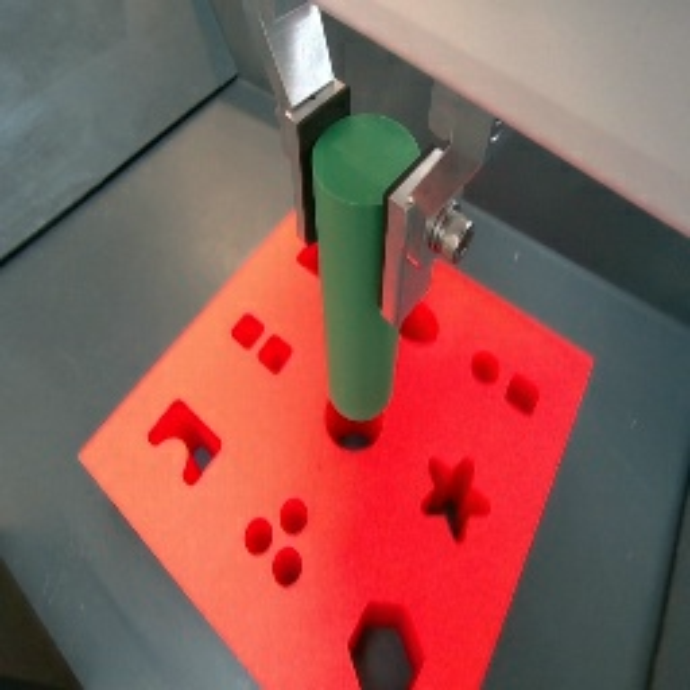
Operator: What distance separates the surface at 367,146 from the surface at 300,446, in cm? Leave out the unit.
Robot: 15.1
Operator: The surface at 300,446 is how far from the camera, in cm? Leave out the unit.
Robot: 24.5
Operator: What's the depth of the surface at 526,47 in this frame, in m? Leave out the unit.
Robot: 0.066
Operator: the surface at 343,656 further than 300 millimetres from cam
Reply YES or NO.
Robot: NO
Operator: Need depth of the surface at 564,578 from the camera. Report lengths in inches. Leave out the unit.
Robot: 10.1
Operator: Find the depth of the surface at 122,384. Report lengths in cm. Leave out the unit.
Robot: 32.4
